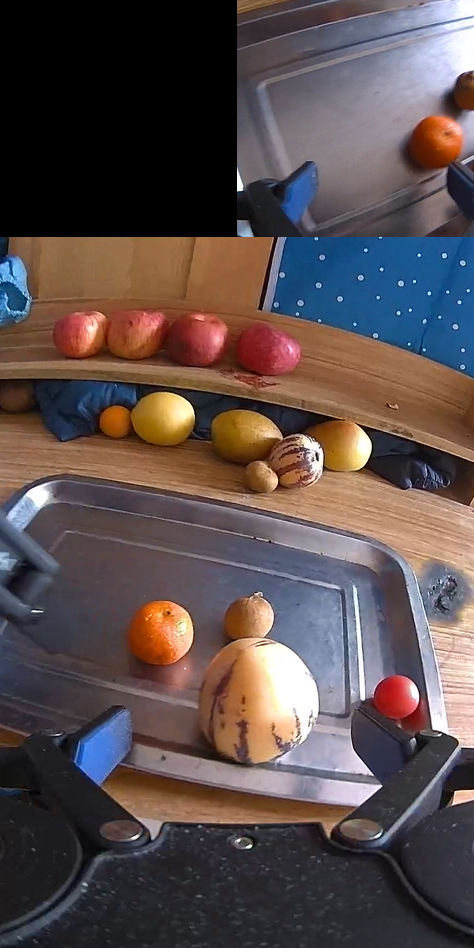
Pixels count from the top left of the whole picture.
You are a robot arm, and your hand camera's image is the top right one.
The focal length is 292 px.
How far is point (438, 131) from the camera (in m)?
0.171
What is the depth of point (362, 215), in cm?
16.8
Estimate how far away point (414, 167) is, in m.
0.188
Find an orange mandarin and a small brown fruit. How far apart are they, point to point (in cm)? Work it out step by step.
Orange mandarin: at (437, 142), depth ≈ 16.9 cm
Small brown fruit: at (471, 91), depth ≈ 19.5 cm
Offset in the image plane ≈ 4.2 cm
Depth offset = 19.5 - 16.9 = 2.6 cm
Distance = √(offset in the image plane² + depth offset²) = √(4.2² + 2.6²) = 4.9 cm
